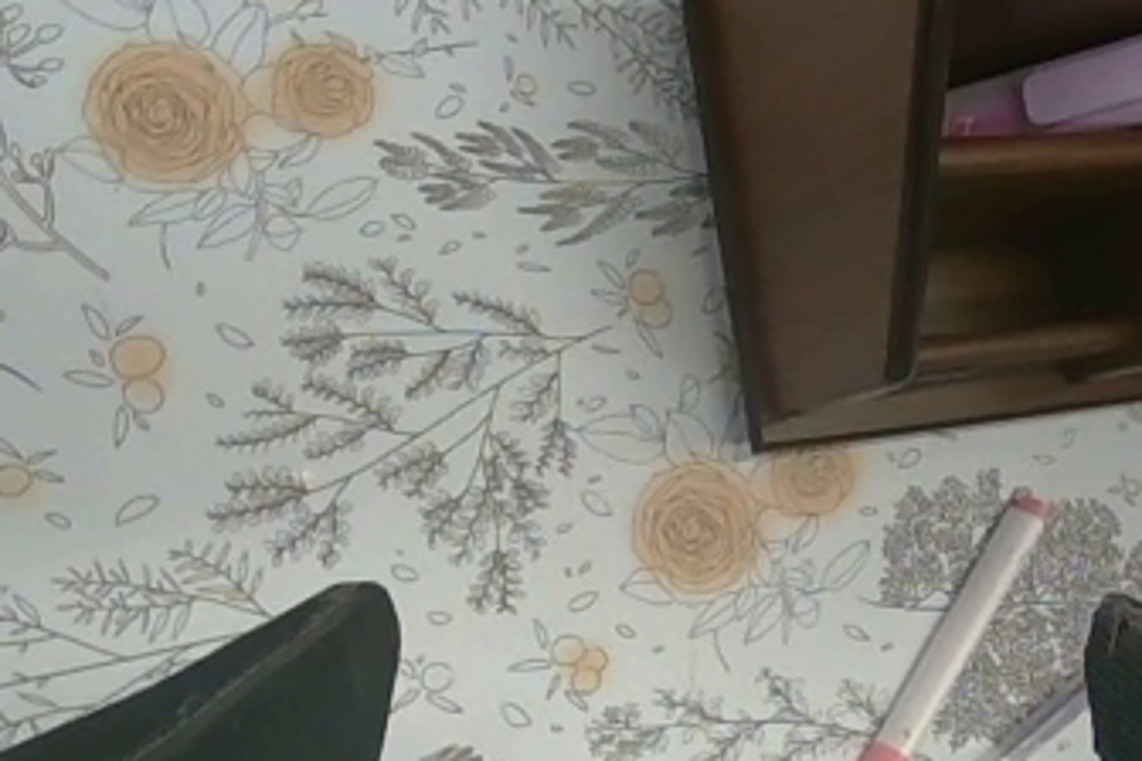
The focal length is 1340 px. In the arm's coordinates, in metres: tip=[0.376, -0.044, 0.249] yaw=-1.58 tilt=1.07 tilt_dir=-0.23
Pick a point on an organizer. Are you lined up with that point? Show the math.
Organizer: at (922, 276)
Spot straight below the gripper: (421, 638)
Error right in the image ≈ 0.094 m
Error up in the image ≈ 0.082 m
Image right, in the arm's axes = (cos(yaw), sin(yaw)) = (cos(-1.58), sin(-1.58)) = (-0.009, -1.000)
Image up, in the arm's axes = (-sin(yaw), cos(yaw)) = (1.000, -0.009)
Move = error right × image right + error up × image up = 0.094 × (-0.009, -1.000) + 0.082 × (1.000, -0.009) = (0.081, -0.095) m
Target = tip + move = (0.376, -0.044) + (0.081, -0.095) = (0.457, -0.139) m
Distance to move = √(0.081² + (-0.095)²) = 0.125 m
Lined up (within 0.02 m)? 0.125 ≥ 0.02, so no
